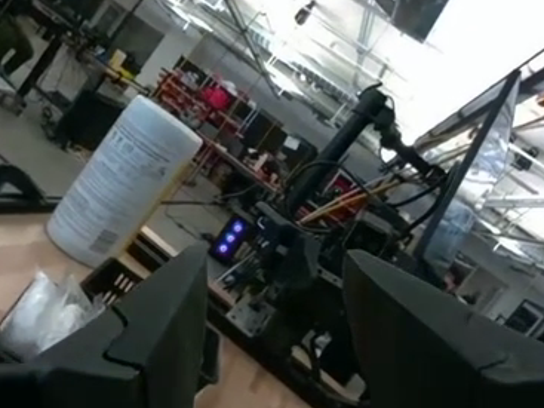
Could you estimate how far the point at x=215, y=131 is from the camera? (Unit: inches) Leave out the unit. 192.9
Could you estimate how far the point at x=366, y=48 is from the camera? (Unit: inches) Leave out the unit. 185.7
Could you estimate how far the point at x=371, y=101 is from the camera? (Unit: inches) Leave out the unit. 46.9
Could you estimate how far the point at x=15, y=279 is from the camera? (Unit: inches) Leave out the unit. 18.4
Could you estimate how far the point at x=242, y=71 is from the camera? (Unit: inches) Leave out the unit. 192.1
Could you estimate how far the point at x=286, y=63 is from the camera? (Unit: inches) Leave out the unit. 189.7
